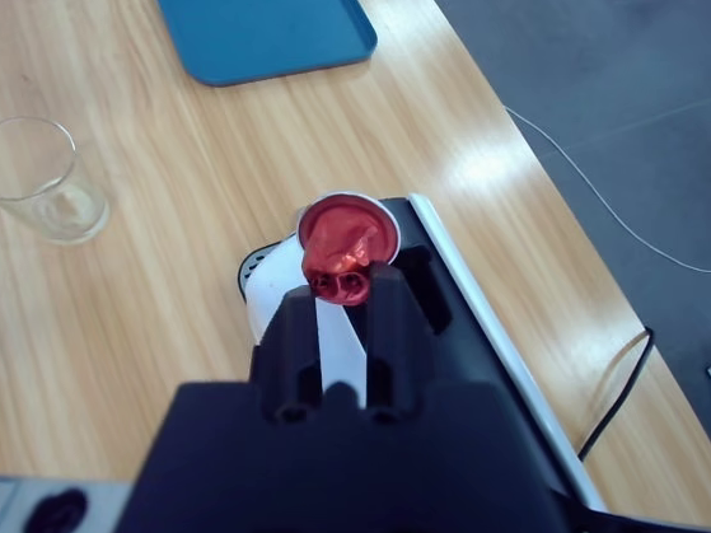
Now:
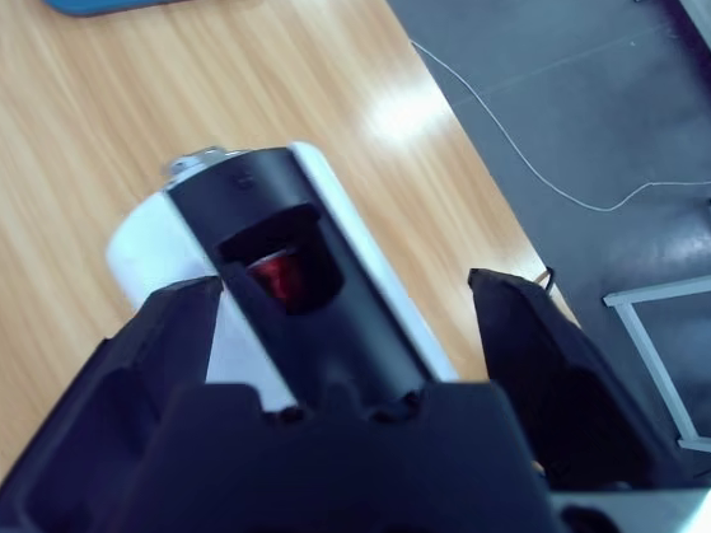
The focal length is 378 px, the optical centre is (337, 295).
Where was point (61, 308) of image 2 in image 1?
[177, 328]
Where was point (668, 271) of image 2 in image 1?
out of view
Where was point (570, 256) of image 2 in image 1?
[669, 319]
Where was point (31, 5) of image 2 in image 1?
[177, 76]
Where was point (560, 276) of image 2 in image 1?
[659, 339]
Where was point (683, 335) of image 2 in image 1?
out of view
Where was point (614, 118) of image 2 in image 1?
out of view
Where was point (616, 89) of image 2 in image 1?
out of view
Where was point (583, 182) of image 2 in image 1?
[682, 241]
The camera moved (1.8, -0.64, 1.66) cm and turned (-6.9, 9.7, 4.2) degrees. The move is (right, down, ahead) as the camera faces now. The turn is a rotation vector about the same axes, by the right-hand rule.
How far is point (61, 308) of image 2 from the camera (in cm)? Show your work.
Same point in image 1: (177, 328)
Lens distortion: small
Without the rotation = (177, 328) rotated by (6.9, -9.7, -4.2) degrees = (98, 298)
Disparity in x = 98 − 61 = 37 px
Pixels from centre = 98 − 337 = -239 px
Depth = (focal length × move right − pixels from centre × move ahead) ÷ disparity = (378 × 1.8 − (-239) × 1.66) ÷ 37 = (680.4 − (-396.74)) ÷ 37 = 1077.14 ÷ 37 = 29.1 cm
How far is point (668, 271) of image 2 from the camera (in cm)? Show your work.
Same point in image 1: out of view, so can't triangulate
Depth by eye ≈ 179.5 cm
